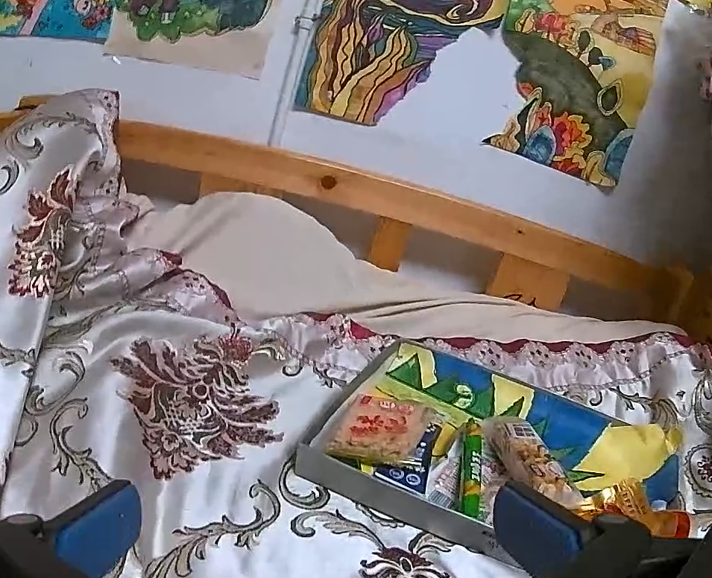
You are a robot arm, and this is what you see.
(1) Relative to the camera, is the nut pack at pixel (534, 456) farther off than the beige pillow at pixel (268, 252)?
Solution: no
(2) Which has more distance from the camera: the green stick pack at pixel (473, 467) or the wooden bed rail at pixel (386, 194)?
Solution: The wooden bed rail, I'd say.
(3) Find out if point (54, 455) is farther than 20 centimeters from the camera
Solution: yes
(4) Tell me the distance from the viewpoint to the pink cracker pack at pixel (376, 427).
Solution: Its depth is about 46.9 centimeters.
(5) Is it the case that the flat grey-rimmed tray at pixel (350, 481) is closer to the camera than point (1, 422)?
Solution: no
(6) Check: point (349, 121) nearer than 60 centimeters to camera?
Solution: no
